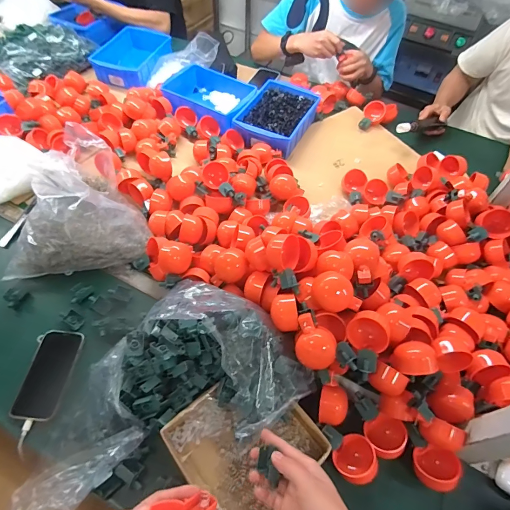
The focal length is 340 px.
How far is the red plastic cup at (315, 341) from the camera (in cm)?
54.9
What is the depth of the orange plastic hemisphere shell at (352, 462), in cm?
52.8
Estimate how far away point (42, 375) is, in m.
0.593
